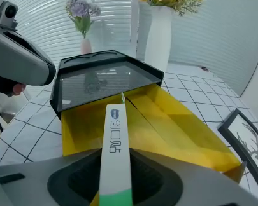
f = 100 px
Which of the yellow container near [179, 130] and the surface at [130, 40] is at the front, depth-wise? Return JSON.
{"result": "yellow container near [179, 130]"}
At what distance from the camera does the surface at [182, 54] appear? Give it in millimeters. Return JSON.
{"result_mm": 502}
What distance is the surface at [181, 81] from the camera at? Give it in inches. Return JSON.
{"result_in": 13.5}
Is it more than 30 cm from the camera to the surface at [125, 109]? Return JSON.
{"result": false}
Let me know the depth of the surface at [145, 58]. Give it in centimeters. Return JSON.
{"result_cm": 36.3}
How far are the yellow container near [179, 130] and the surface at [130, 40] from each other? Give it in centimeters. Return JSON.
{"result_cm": 47.2}
